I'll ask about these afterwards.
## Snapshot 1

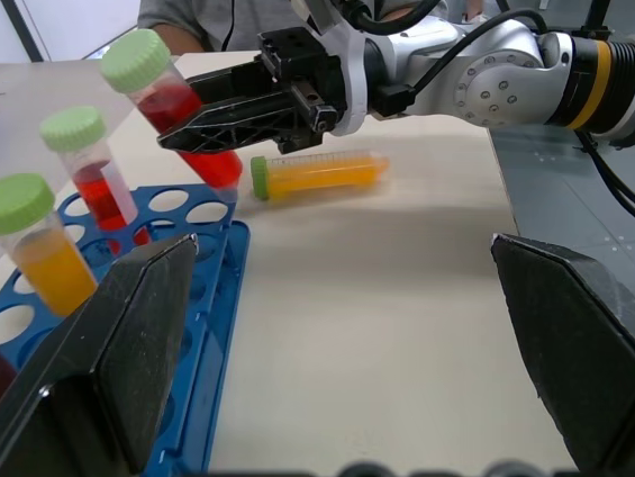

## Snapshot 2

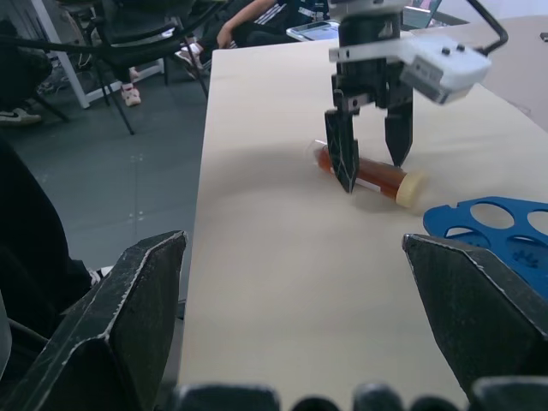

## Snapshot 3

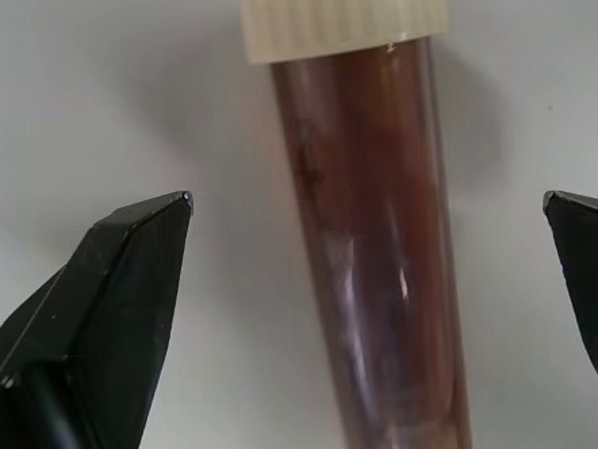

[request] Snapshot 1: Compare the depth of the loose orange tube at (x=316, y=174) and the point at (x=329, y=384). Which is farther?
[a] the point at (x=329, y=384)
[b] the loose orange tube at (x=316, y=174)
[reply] [b]
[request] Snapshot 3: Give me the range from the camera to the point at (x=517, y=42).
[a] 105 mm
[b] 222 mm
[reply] [a]
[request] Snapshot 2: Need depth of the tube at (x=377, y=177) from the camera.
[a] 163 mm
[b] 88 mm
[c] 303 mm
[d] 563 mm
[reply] [c]
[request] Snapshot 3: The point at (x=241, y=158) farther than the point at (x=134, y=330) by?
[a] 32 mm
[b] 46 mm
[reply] [a]
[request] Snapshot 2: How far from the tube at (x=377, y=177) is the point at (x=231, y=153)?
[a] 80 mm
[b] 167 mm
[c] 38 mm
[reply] [b]
